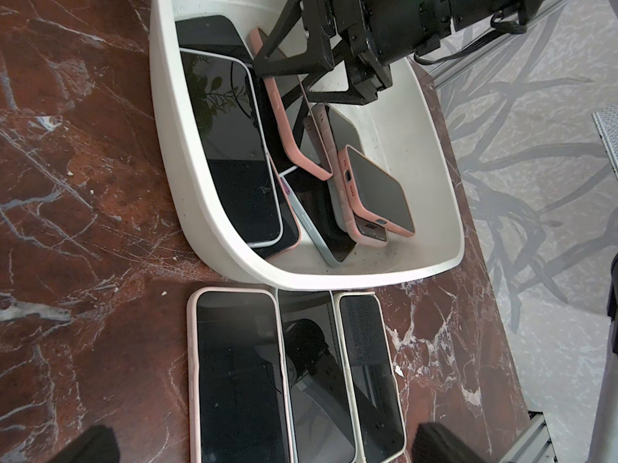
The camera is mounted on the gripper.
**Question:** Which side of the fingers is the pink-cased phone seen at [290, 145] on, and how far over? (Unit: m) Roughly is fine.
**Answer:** 0.02 metres right

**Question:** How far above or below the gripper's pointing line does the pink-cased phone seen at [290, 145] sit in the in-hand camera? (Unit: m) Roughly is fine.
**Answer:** 0.05 metres up

